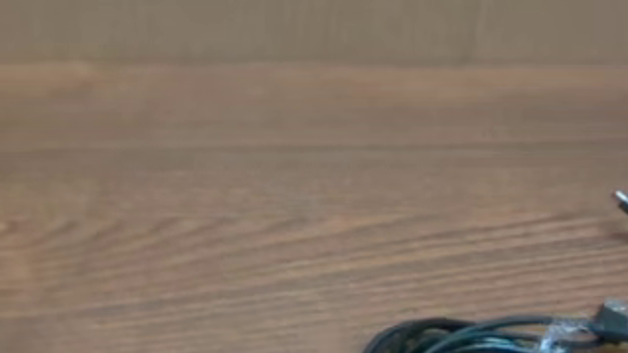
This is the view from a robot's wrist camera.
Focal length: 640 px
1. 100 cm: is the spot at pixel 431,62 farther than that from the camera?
No
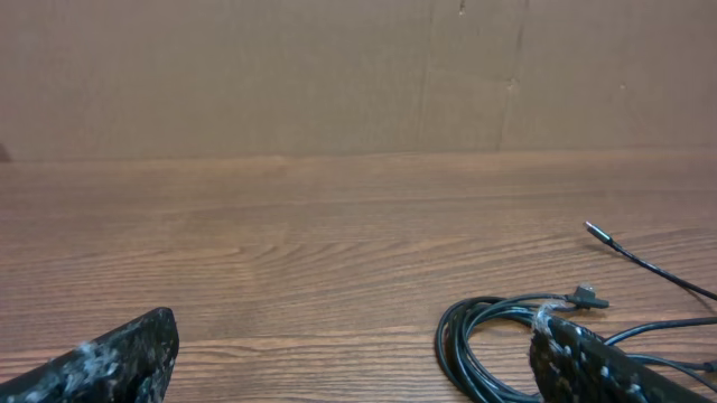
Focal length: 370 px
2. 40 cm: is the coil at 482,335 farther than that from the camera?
No
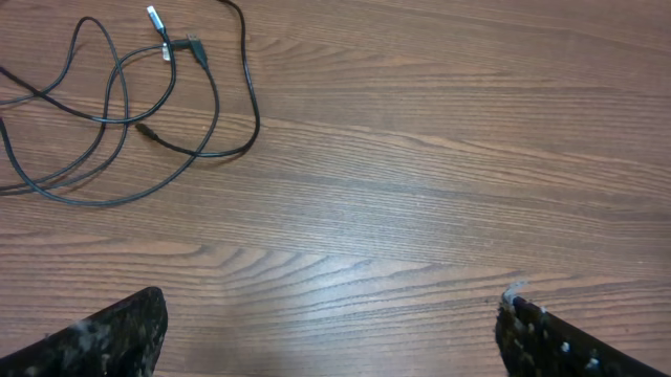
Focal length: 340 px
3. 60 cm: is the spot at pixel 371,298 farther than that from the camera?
No
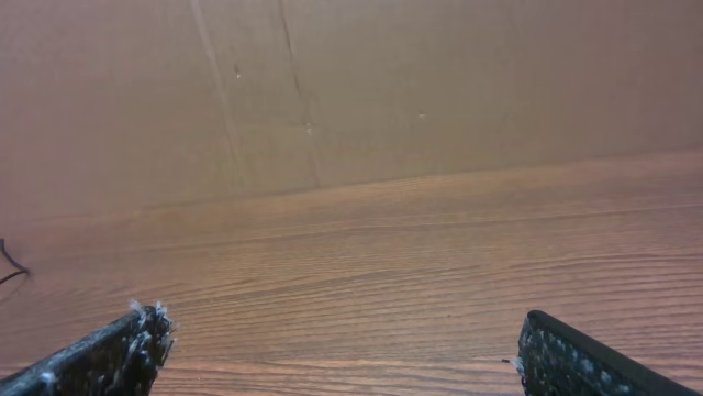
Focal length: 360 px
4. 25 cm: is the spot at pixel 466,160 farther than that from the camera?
Yes
